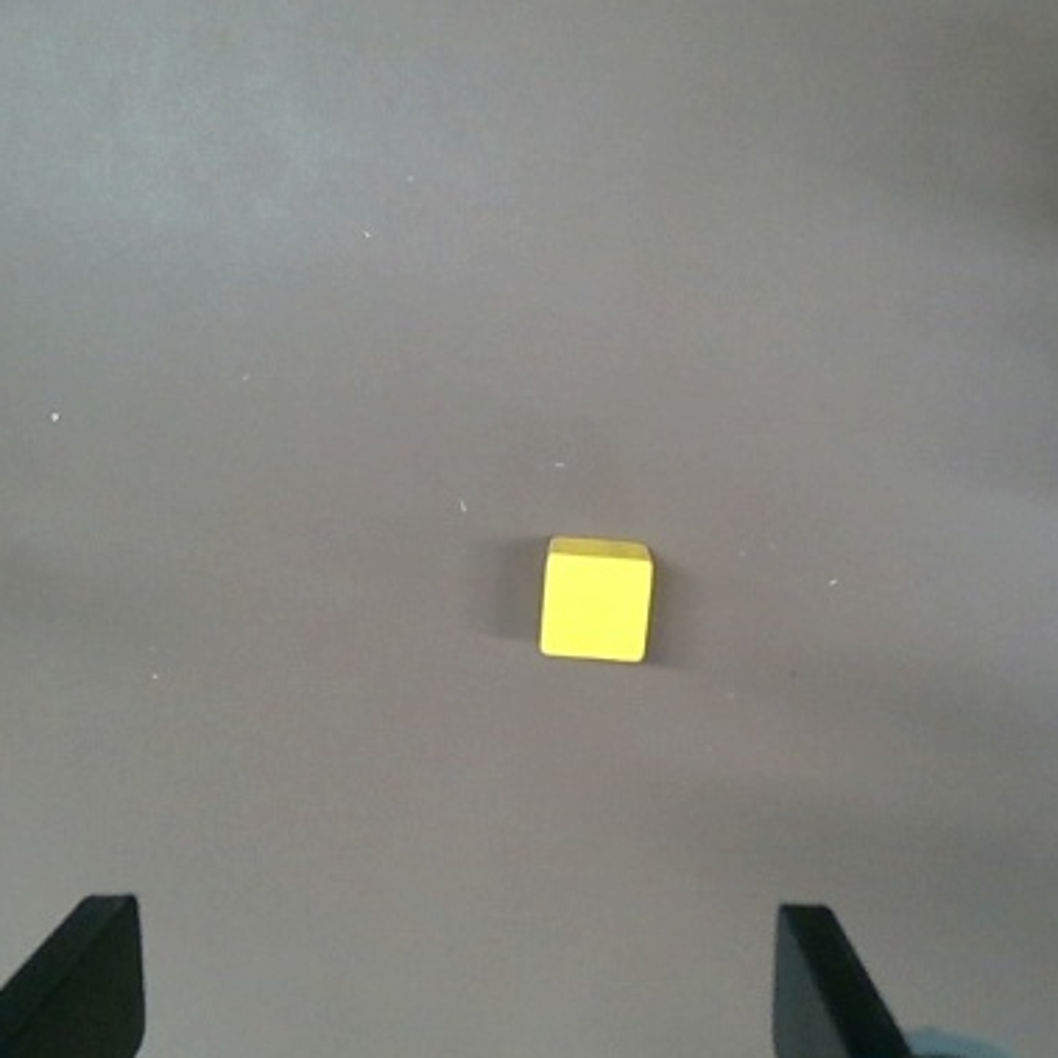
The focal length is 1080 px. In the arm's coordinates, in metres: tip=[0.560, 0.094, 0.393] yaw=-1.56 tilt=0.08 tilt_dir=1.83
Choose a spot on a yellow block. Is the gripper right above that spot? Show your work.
Yellow block: pixel (598, 582)
Where the gripper would land: (571, 563)
Gap right in the picture ≈ 0.013 m
Gap up in the picture ≈ -0.009 m
Picture right, in the arm's axes = (cos(yaw), sin(yaw)) = (cos(-1.56), sin(-1.56)) = (0.011, -1.000)
Picture up, in the arm's axes = (-sin(yaw), cos(yaw)) = (1.000, 0.011)
Move = gap right × picture right + gap up × picture up = 0.013 × (0.011, -1.000) + (-0.009) × (1.000, 0.011) = (-0.009, -0.013) m
New position = tip + move = (0.560, 0.094) + (-0.009, -0.013) = (0.551, 0.081) m
Distance to move = √((-0.009)² + (-0.013)²) = 0.016 m
Lined up (within 0.02 m)? 0.016 < 0.02, so yes
